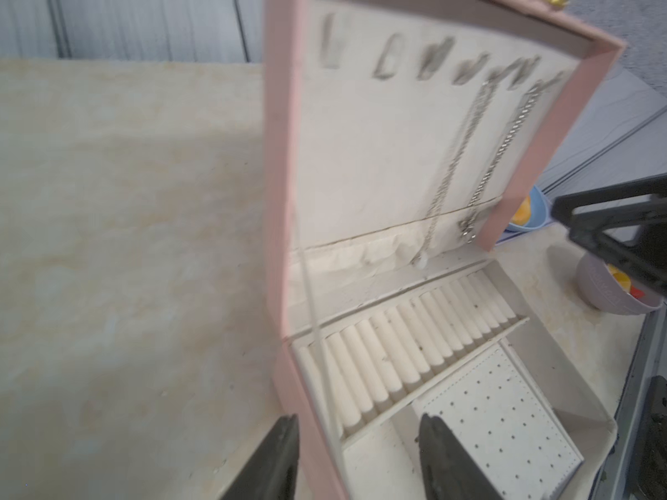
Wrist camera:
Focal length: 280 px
[INFO] camera range to the point at (539, 69): 0.167 m
[INFO] camera range to the point at (504, 193): 0.246 m
[INFO] camera range to the point at (409, 382): 0.185 m
[INFO] camera range to the point at (373, 326): 0.199 m
[INFO] camera range to the point at (339, 63): 0.107 m
[INFO] camera range to the point at (367, 326): 0.197 m
[INFO] the point at (48, 416) camera range: 0.183 m
